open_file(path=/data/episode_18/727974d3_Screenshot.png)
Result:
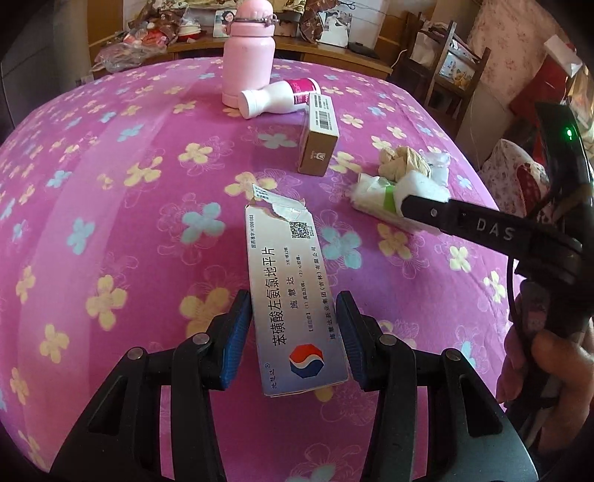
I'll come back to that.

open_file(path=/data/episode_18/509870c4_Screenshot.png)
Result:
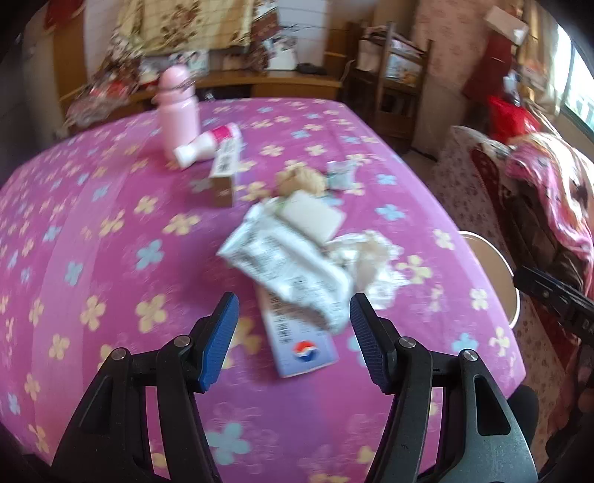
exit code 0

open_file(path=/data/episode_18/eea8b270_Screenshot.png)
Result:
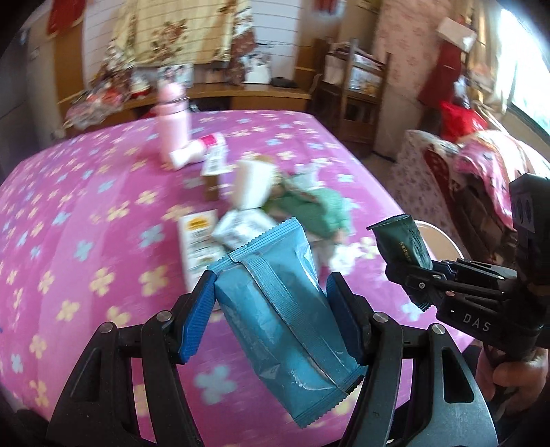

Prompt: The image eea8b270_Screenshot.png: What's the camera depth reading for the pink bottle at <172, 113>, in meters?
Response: roughly 0.327 metres

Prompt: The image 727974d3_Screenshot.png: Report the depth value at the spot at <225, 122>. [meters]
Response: roughly 0.250 metres

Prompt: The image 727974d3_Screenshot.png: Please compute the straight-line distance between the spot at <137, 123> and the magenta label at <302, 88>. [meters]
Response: roughly 0.235 metres

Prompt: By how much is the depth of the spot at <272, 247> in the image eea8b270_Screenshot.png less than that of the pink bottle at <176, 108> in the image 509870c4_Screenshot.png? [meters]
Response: 0.138 metres

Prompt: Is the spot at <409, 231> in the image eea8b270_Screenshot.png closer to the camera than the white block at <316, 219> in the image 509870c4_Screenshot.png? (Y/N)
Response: Y

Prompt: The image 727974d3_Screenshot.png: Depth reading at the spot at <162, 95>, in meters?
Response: roughly 0.288 metres

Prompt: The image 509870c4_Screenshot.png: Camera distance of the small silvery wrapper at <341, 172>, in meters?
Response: roughly 0.312 metres

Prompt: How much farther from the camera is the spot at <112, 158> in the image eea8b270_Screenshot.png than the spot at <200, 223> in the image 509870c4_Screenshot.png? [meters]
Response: 0.144 metres

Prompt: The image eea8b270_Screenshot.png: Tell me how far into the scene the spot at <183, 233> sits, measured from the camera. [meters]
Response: roughly 0.229 metres

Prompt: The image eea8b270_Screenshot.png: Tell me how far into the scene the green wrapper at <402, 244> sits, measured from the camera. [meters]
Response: roughly 0.149 metres

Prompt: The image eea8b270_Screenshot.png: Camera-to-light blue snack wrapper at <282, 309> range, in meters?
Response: roughly 0.107 metres

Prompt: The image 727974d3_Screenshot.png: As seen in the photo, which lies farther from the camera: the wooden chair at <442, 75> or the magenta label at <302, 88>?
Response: the wooden chair

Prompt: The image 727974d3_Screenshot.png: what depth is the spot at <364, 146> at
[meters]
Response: roughly 0.268 metres

